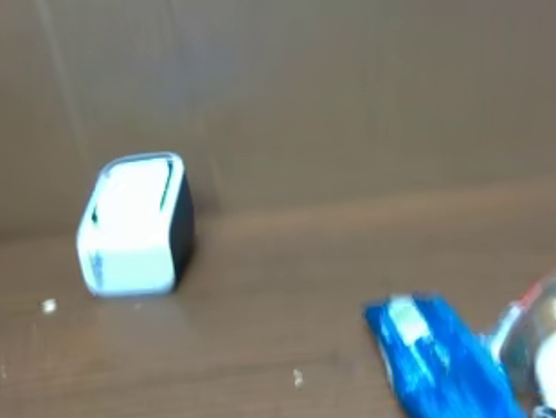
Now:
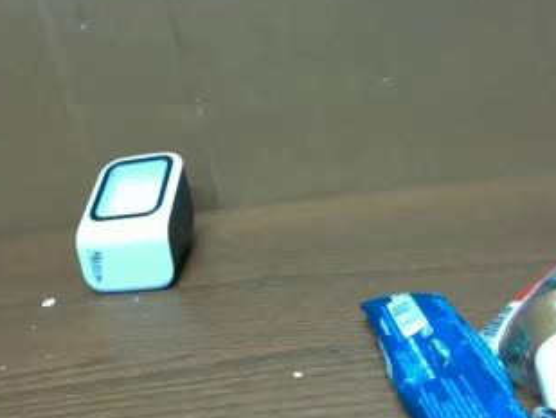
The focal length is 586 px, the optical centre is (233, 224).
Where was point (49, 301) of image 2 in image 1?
[50, 307]
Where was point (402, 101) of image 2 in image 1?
[402, 107]
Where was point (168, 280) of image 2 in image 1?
[168, 285]
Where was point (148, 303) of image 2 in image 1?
[149, 309]
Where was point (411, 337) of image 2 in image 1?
[412, 345]
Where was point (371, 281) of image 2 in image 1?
[372, 288]
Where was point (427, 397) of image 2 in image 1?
[428, 406]
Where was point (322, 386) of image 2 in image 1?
[324, 395]
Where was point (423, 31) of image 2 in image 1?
[424, 38]
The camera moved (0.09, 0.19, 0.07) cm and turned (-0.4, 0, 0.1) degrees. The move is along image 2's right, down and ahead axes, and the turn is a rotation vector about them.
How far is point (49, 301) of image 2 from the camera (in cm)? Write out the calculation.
In image 1: (50, 307)
Lens distortion: small
With the camera's turn undone = (50, 307) rotated by (0.4, 0, -0.1) degrees = (50, 303)
Disparity in y = 303 - 301 = 2 px, too small to triangulate
Depth by eye ~ 54.8 cm
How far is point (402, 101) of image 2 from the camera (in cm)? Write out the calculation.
In image 1: (402, 107)
Lens distortion: small
With the camera's turn undone = (402, 107) rotated by (0.4, 0, -0.1) degrees = (402, 102)
Disparity in y = 102 - 101 = 1 px, too small to triangulate
Depth by eye ~ 57.3 cm
